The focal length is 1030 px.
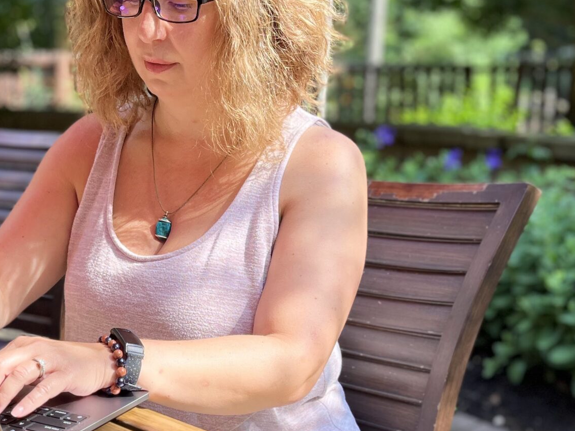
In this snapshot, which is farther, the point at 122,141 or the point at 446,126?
the point at 446,126

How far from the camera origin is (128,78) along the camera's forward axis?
1876 mm

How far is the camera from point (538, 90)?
755 cm

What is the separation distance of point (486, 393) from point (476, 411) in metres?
0.12

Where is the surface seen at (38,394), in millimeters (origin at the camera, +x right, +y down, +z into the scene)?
(-302, 217, 1220)

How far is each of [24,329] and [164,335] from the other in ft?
3.03

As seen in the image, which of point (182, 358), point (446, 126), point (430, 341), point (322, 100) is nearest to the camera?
point (182, 358)

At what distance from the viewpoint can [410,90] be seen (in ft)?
26.5

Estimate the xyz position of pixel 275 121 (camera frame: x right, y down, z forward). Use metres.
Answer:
(-0.02, -0.15, 1.68)

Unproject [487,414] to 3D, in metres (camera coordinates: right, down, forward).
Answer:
(0.71, 0.71, 3.73)

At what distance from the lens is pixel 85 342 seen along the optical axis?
162cm

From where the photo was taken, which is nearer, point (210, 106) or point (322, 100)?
point (210, 106)

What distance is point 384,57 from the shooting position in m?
22.6

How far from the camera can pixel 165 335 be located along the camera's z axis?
1622mm

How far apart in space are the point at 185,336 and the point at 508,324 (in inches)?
106

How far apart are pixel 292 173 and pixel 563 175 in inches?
120

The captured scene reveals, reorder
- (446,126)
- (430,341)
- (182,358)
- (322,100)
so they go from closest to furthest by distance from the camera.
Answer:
(182,358), (430,341), (322,100), (446,126)

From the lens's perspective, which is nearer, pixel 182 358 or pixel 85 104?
pixel 182 358

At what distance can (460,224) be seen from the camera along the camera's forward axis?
168 centimetres

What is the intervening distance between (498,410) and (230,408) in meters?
2.52

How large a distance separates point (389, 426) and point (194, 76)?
25.5 inches

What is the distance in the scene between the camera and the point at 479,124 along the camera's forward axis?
6.29 metres

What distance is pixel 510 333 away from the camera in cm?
388
